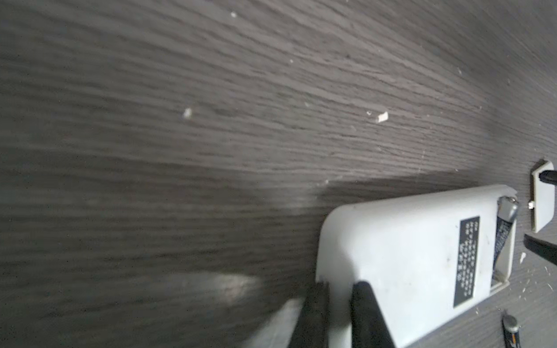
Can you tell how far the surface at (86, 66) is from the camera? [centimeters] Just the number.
7.0
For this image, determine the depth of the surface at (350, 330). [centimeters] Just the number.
9.8
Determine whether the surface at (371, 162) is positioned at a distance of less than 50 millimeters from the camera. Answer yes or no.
No
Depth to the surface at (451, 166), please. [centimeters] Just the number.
14.2
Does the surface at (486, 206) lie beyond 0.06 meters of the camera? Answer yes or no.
Yes
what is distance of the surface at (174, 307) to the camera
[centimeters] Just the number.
8.9
